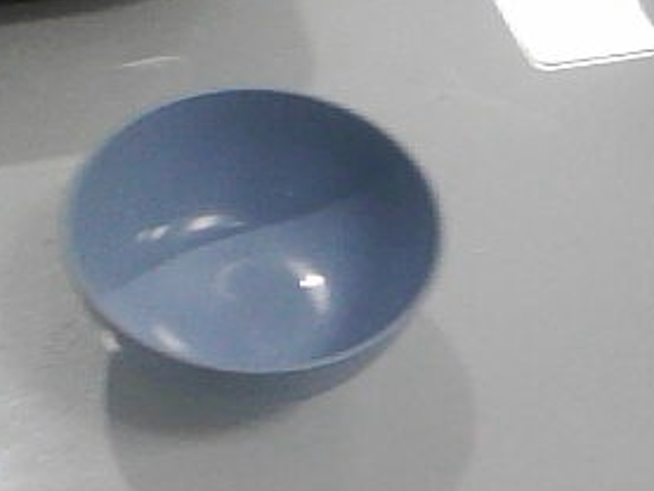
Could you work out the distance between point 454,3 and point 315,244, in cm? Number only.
19.2
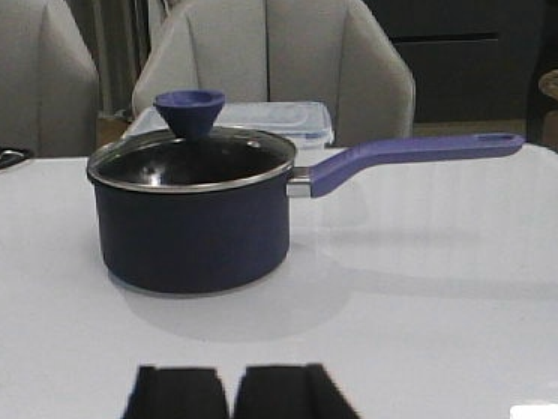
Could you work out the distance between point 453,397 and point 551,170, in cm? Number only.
45.4
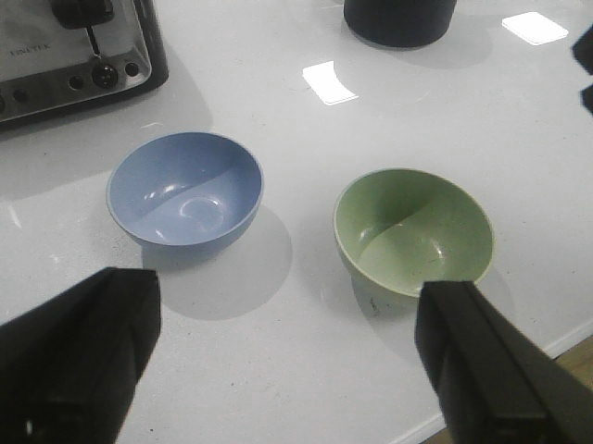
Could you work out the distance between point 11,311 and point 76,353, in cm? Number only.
36.5
